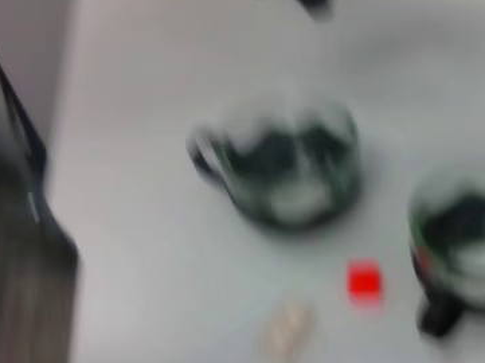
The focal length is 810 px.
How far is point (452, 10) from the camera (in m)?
0.591
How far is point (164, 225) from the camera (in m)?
0.481
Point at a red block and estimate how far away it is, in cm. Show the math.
Pixel: (364, 274)
Edges: (365, 262), (365, 300)
Span in the image = 300 − 262 = 38 px
Physical span ≈ 2.1 cm
Distance from the camera = focal length × physical span ÷ span in the image = 810 × 2.1 ÷ 38 = 44.8 cm
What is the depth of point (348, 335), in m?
0.417
